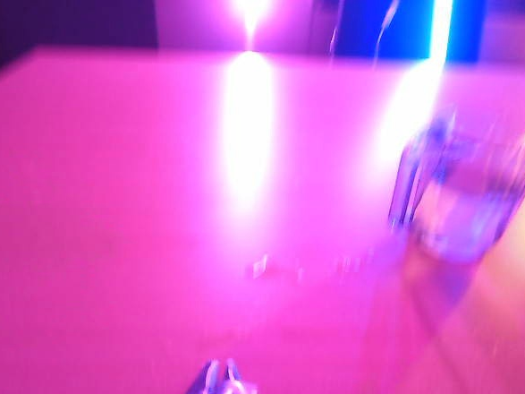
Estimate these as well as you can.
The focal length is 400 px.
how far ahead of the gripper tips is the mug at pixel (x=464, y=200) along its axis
Approximately 198 mm

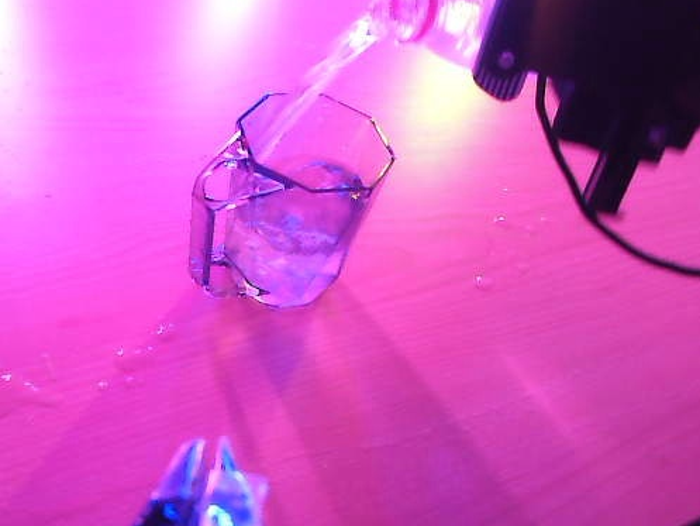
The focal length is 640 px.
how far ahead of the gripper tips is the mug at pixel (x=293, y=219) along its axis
Approximately 205 mm

